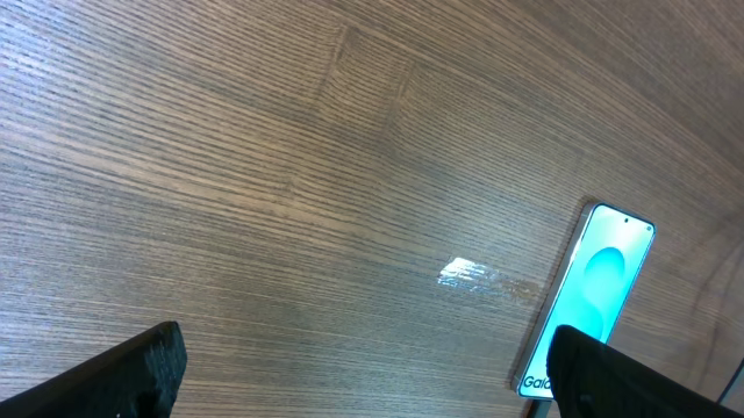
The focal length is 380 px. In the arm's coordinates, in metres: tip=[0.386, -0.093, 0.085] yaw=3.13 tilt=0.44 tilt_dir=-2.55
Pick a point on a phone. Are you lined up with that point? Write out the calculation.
Phone: pixel (613, 236)
Spot straight below the gripper: (298, 237)
Error right in the image ≈ 0.212 m
Error up in the image ≈ -0.018 m
Image right, in the arm's axes = (cos(yaw), sin(yaw)) = (cos(3.13), sin(3.13)) = (-1.000, 0.012)
Image up, in the arm's axes = (-sin(yaw), cos(yaw)) = (-0.012, -1.000)
Move = error right × image right + error up × image up = 0.212 × (-1.000, 0.012) + (-0.018) × (-0.012, -1.000) = (-0.212, 0.021) m
Target = tip + move = (0.386, -0.093) + (-0.212, 0.021) = (0.174, -0.072) m
Distance to move = √((-0.212)² + 0.021²) = 0.213 m
Lined up (within 0.02 m)? 0.213 ≥ 0.02, so no
